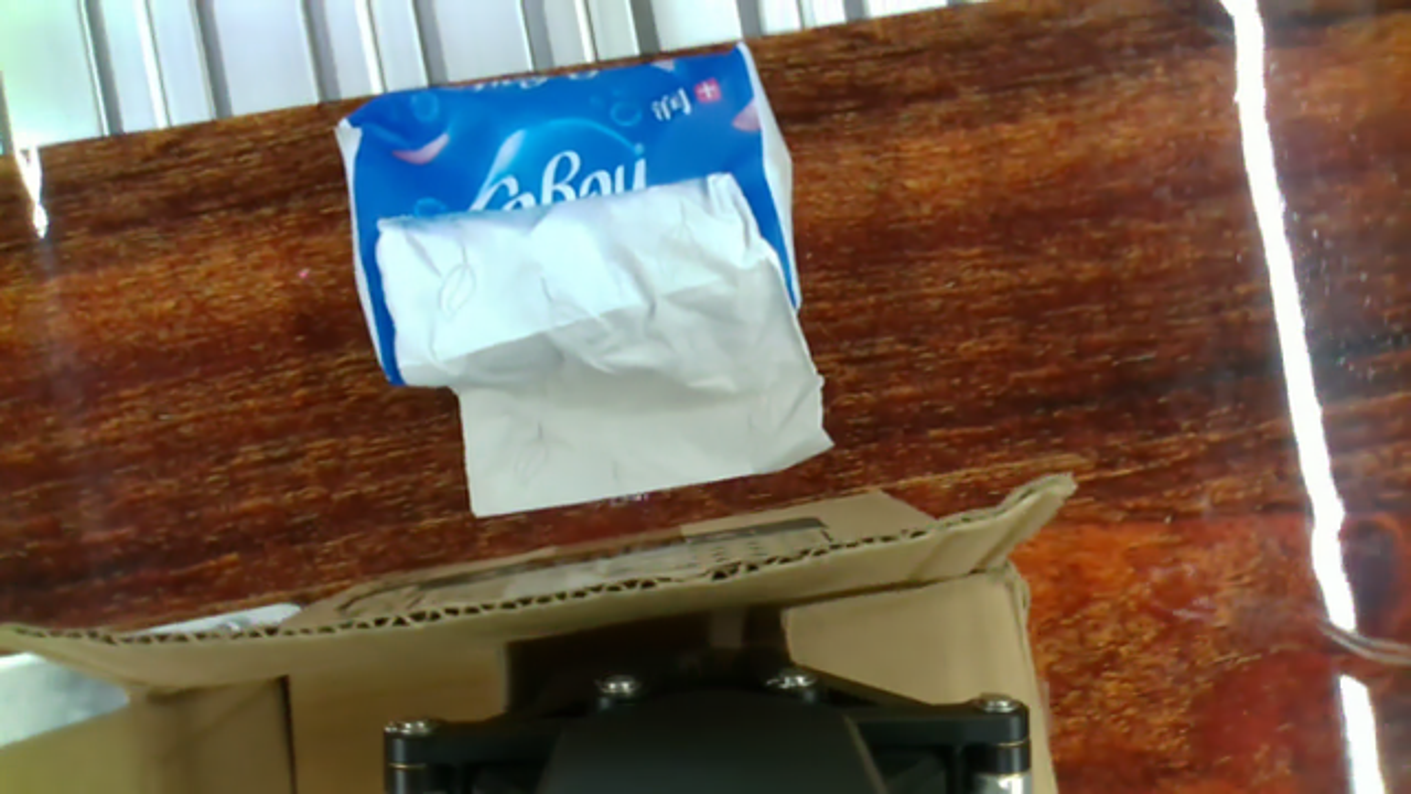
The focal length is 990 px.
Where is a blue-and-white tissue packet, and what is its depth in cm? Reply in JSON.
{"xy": [576, 223], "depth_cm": 32.5}
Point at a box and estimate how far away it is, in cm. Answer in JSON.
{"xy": [256, 715], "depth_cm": 28.7}
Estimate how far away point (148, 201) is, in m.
0.368
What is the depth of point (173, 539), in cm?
36.7
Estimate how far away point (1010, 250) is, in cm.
38.6
